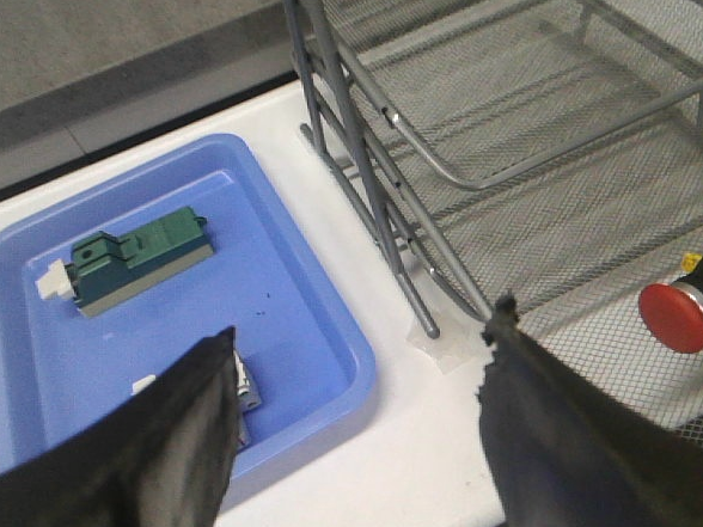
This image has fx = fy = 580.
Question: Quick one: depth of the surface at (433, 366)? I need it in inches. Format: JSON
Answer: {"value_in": 16.9}

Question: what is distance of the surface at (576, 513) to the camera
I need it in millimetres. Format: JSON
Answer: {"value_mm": 81}

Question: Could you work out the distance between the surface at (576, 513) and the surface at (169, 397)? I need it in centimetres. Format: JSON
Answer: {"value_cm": 5.9}

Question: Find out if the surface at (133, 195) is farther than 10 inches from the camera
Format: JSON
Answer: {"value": true}

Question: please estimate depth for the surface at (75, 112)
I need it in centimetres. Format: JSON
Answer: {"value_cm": 58.5}

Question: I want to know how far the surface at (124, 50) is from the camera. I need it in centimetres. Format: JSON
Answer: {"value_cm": 57.6}

